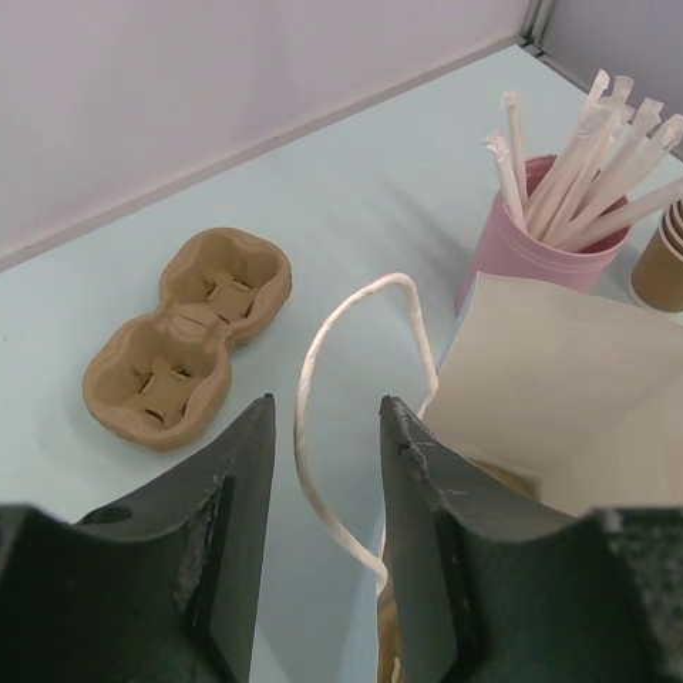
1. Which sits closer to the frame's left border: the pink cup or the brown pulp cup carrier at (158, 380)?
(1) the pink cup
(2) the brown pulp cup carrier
(2)
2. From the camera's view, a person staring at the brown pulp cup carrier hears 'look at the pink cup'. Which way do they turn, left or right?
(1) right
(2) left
(1)
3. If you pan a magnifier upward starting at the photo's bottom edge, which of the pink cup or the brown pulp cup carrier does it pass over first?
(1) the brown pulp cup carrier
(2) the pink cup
(1)
